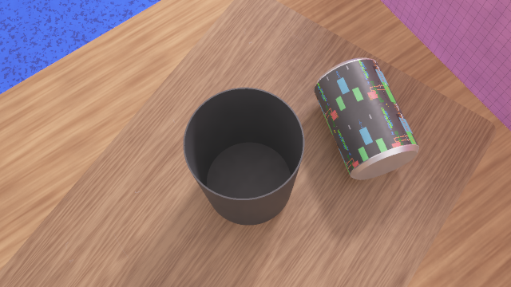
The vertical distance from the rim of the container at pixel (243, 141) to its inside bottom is 118 millimetres.
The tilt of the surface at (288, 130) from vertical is 3 deg.
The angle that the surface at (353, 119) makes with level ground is 34 deg.
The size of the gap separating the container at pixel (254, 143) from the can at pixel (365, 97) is 49 millimetres.
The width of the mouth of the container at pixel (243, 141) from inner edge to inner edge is 102 millimetres.
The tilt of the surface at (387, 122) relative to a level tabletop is 12 deg.
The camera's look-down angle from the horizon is 69 deg.
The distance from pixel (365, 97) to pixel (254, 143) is 133 millimetres.
